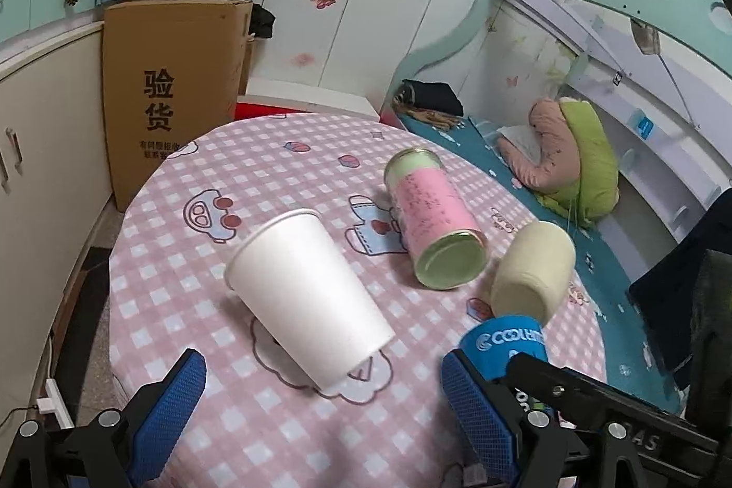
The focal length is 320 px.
1. How long is the white paper cup at (308, 292) in actual size? I need it in cm. Digits only.
8.6
2. I want the one farther from the camera, the pink checked table at (270, 438) or the cardboard box at (172, 84).
cardboard box
3. What's the actual width across the white paper cup at (308, 292)? I need it in cm. Digits only.
5.7
4. How far away does the white paper cup at (308, 292) sit from the point where this was shot? I need it in cm. Digits only.
15.9
